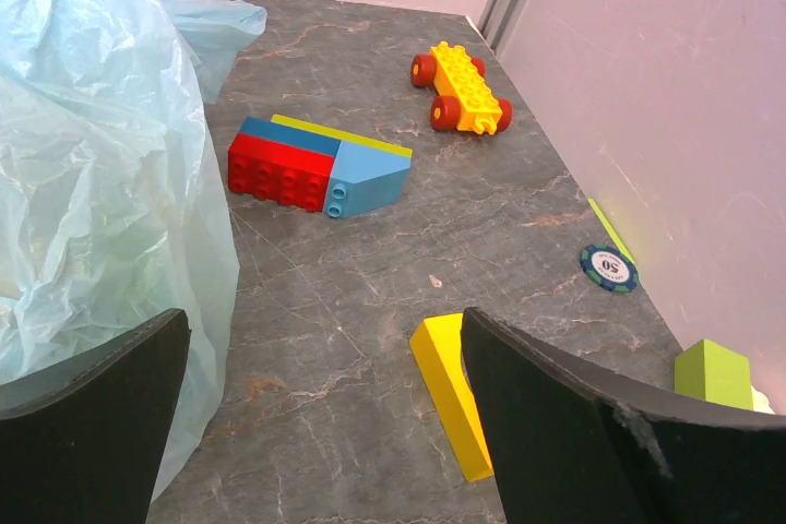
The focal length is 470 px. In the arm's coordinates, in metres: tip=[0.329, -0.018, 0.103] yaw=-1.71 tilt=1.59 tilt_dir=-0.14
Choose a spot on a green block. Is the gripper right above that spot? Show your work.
Green block: at (712, 371)
Spot straight below the gripper: (293, 428)
Error right in the picture ≈ 0.221 m
Error up in the picture ≈ 0.033 m
Picture right, in the arm's axes = (cos(yaw), sin(yaw)) = (cos(-1.71), sin(-1.71)) = (-0.139, -0.990)
Picture up, in the arm's axes = (-sin(yaw), cos(yaw)) = (0.990, -0.139)
Move = error right * picture right + error up * picture up = 0.221 * (-0.139, -0.990) + 0.033 * (0.990, -0.139) = (0.002, -0.223) m
Target = tip + move = (0.329, -0.018) + (0.002, -0.223) = (0.331, -0.241) m
Length of the move = sqrt(0.002^2 + (-0.223)^2) = 0.223 m
Lined up (within 0.02 m)? 0.223 >= 0.02, so no
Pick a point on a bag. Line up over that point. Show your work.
Bag: at (31, 197)
Spot straight below the gripper: (293, 428)
Error right in the picture ≈ -0.087 m
Error up in the picture ≈ 0.015 m
Picture right, in the arm's axes = (cos(yaw), sin(yaw)) = (cos(-1.71), sin(-1.71)) = (-0.139, -0.990)
Picture up, in the arm's axes = (-sin(yaw), cos(yaw)) = (0.990, -0.139)
Move = error right * picture right + error up * picture up = -0.087 * (-0.139, -0.990) + 0.015 * (0.990, -0.139) = (0.027, 0.084) m
Target = tip + move = (0.329, -0.018) + (0.027, 0.084) = (0.356, 0.066) m
Length of the move = sqrt(0.027^2 + 0.084^2) = 0.088 m
Lined up to begin with (within 0.02 m)? 0.088 >= 0.02, so no
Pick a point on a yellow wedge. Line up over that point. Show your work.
Yellow wedge: at (451, 392)
Spot straight below the gripper: (293, 428)
Error right in the picture ≈ 0.072 m
Error up in the picture ≈ 0.013 m
Picture right, in the arm's axes = (cos(yaw), sin(yaw)) = (cos(-1.71), sin(-1.71)) = (-0.139, -0.990)
Picture up, in the arm's axes = (-sin(yaw), cos(yaw)) = (0.990, -0.139)
Move = error right * picture right + error up * picture up = 0.072 * (-0.139, -0.990) + 0.013 * (0.990, -0.139) = (0.003, -0.073) m
Target = tip + move = (0.329, -0.018) + (0.003, -0.073) = (0.332, -0.091) m
Length of the move = sqrt(0.003^2 + (-0.073)^2) = 0.073 m
Lined up to begin with (within 0.02 m)? 0.073 >= 0.02, so no
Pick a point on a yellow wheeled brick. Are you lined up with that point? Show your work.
Yellow wheeled brick: at (460, 86)
Spot straight below the gripper: (293, 428)
Error right in the picture ≈ 0.120 m
Error up in the picture ≈ 0.273 m
Picture right, in the arm's axes = (cos(yaw), sin(yaw)) = (cos(-1.71), sin(-1.71)) = (-0.139, -0.990)
Picture up, in the arm's axes = (-sin(yaw), cos(yaw)) = (0.990, -0.139)
Move = error right * picture right + error up * picture up = 0.120 * (-0.139, -0.990) + 0.273 * (0.990, -0.139) = (0.254, -0.157) m
Target = tip + move = (0.329, -0.018) + (0.254, -0.157) = (0.583, -0.175) m
Length of the move = sqrt(0.254^2 + (-0.157)^2) = 0.299 m
Lined up (within 0.02 m)? 0.299 >= 0.02, so no
